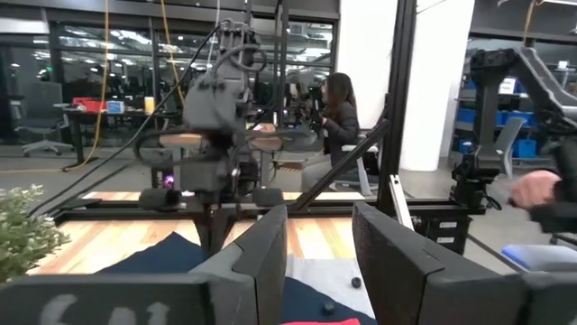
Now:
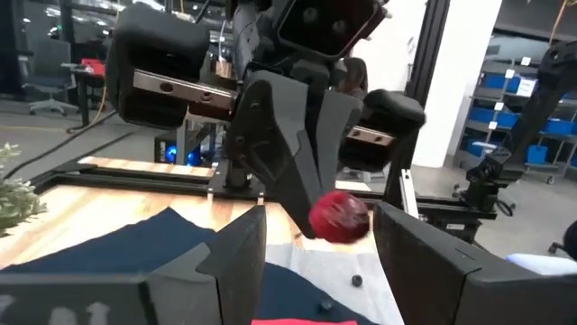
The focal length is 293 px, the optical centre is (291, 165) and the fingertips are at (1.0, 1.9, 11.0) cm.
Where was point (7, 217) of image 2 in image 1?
[38, 248]
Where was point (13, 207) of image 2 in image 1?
[41, 239]
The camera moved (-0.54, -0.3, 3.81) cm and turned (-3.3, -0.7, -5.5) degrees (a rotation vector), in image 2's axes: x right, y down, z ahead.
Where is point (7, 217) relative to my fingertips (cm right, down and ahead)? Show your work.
In image 1: (38, 248)
Lens distortion: small
Corrected for the turn = (38, 248) rotated by (3.3, 0.7, 5.5) degrees = (41, 206)
Disparity in x = 41 − 7 = 34 px
Pixels from centre = 41 − 291 = -250 px
Depth = (focal length × move right − pixels from centre × move ahead) ÷ disparity = (293 × (-0.54) − (-250) × 3.81) ÷ 34 = (-158.22 − (-952.5)) ÷ 34 = 794.28 ÷ 34 = 23.4 cm
Right of the camera ≈ -23.0 cm
Down from the camera ≈ 4.2 cm
From the fingertips = (right, down, depth) − fingertips = (-23.0, 4.2, 23.4) − (1.0, 1.9, 11.0) = (-24.0, 2.3, 12.4) cm
If I closed now, would that point be between the fingertips? no
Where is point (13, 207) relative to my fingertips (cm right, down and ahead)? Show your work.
In image 1: (41, 239)
Lens distortion: small
Corrected for the turn = (41, 239) rotated by (3.3, 0.7, 5.5) degrees = (45, 197)
Disparity in x = 45 − 13 = 32 px
Pixels from centre = 45 − 291 = -246 px
Depth = (focal length × move right − pixels from centre × move ahead) ÷ disparity = (293 × (-0.54) − (-246) × 3.81) ÷ 32 = (-158.22 − (-937.26)) ÷ 32 = 779.04 ÷ 32 = 24.3 cm
Right of the camera ≈ -23.4 cm
Down from the camera ≈ 3.5 cm
From the fingertips = (right, down, depth) − fingertips = (-23.4, 3.5, 24.3) − (1.0, 1.9, 11.0) = (-24.4, 1.6, 13.3) cm
If I closed now, would that point be between the fingertips? no
